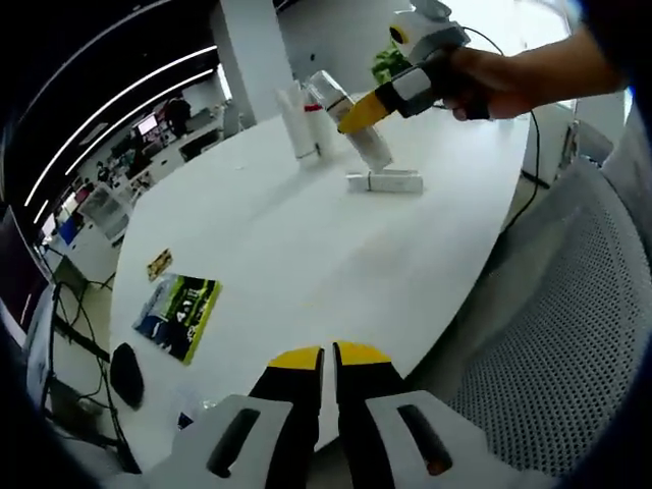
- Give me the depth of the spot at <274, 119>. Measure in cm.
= 97.2
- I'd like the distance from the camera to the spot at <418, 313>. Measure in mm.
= 181
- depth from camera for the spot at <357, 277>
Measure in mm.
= 223
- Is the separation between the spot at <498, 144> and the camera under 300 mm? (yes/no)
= No
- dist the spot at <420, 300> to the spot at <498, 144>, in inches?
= 21.7
